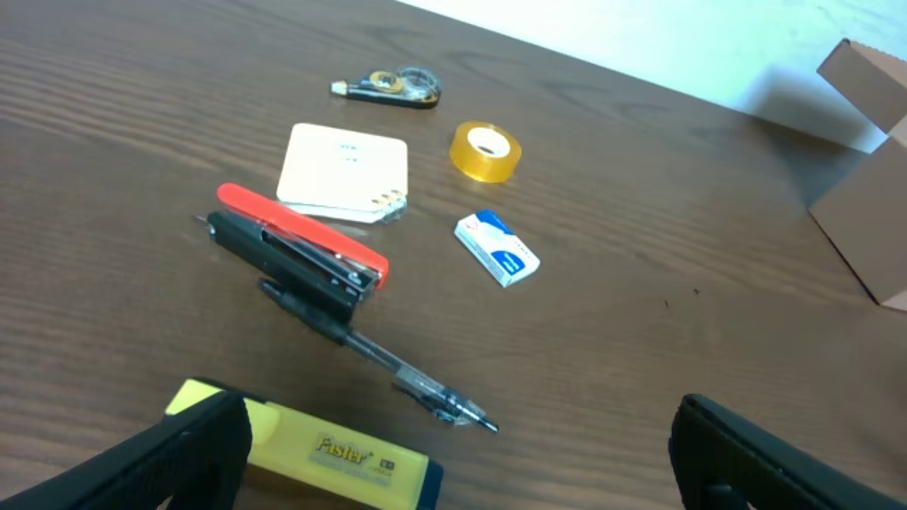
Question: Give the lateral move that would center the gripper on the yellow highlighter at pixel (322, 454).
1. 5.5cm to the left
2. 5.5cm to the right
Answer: 1

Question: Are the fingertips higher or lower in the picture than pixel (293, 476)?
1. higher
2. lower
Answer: 1

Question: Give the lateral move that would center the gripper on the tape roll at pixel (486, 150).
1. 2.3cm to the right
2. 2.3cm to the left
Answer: 1

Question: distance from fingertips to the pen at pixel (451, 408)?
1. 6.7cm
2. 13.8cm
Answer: 2

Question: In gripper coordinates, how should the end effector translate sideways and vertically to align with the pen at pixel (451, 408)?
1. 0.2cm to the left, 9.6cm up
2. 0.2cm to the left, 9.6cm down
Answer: 2

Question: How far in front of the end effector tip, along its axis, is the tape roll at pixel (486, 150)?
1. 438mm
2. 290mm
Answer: 2

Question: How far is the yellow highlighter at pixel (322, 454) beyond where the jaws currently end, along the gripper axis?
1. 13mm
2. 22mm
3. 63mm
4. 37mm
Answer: 3

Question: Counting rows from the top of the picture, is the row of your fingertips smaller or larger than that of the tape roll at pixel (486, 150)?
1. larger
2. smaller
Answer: 1

